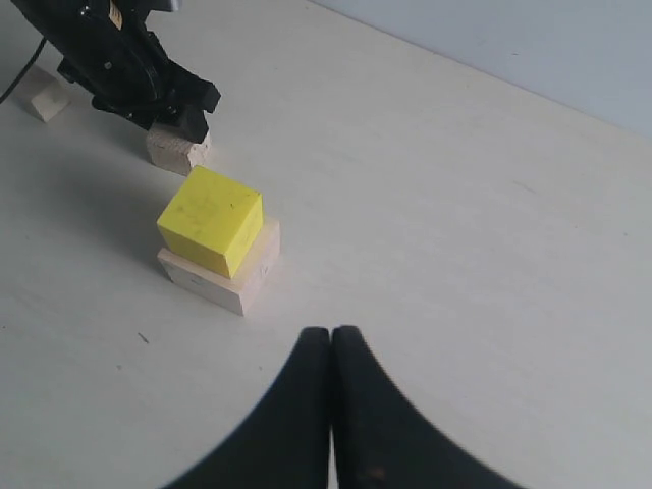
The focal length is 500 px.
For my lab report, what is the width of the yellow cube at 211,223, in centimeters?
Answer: 7.6
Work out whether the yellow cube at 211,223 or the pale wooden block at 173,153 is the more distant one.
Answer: pale wooden block
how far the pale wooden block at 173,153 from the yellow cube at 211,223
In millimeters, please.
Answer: 179
